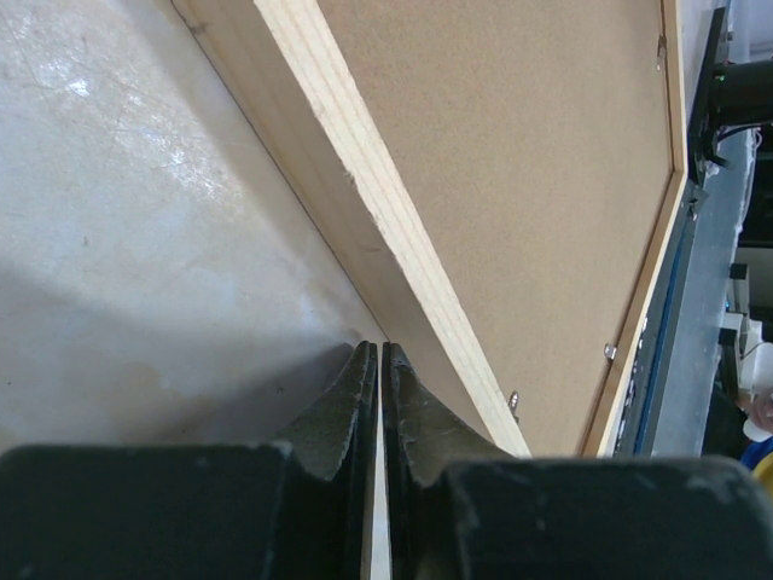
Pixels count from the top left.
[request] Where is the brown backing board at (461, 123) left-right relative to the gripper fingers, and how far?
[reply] 2.7cm right
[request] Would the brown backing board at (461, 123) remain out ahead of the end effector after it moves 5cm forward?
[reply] yes
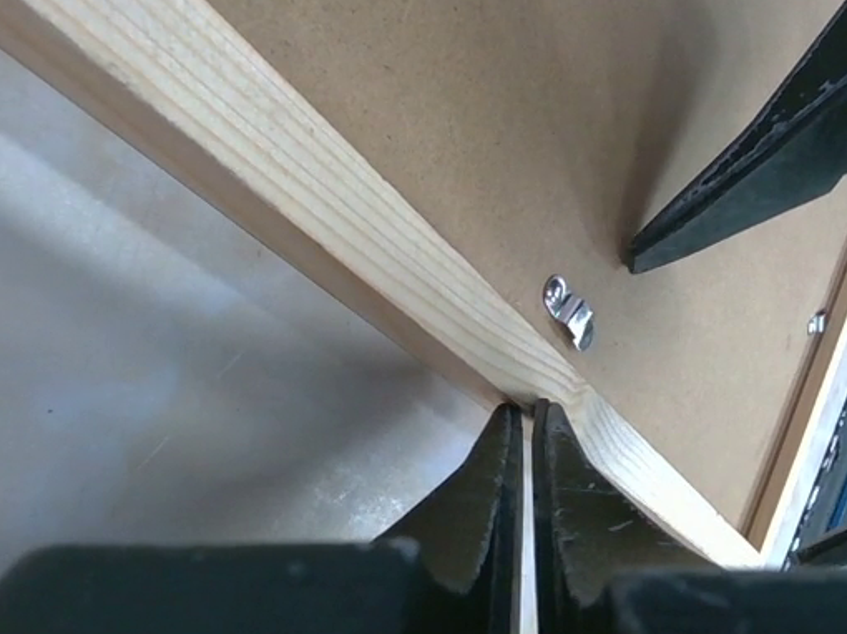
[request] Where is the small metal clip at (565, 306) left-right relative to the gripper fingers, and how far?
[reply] 0.9cm right
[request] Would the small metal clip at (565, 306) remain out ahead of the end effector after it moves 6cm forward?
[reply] no
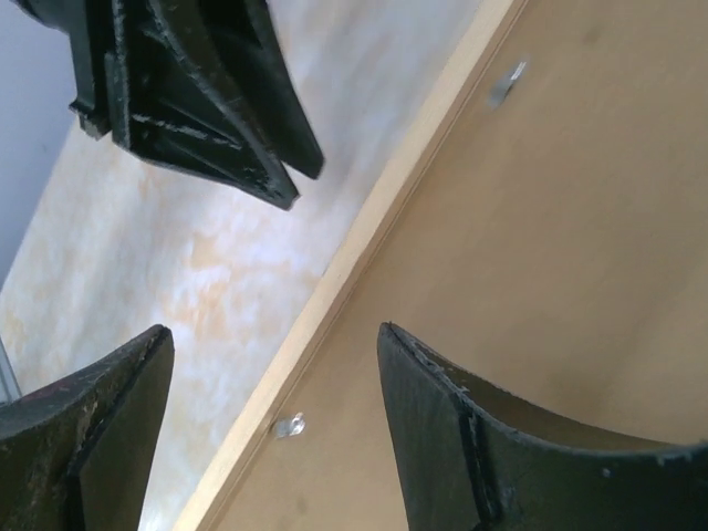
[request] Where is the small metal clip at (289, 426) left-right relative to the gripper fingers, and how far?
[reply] 0.5cm right
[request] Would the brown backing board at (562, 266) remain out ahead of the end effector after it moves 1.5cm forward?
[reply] yes
